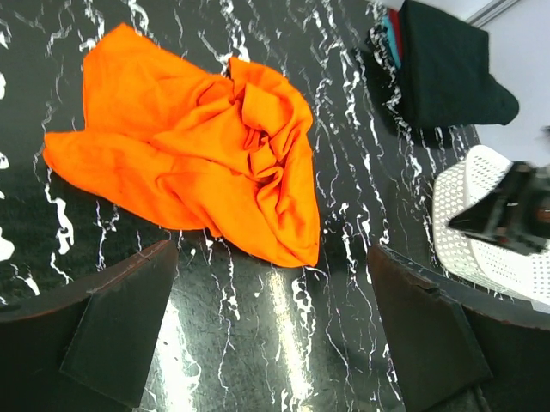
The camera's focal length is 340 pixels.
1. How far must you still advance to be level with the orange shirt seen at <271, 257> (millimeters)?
127 millimeters
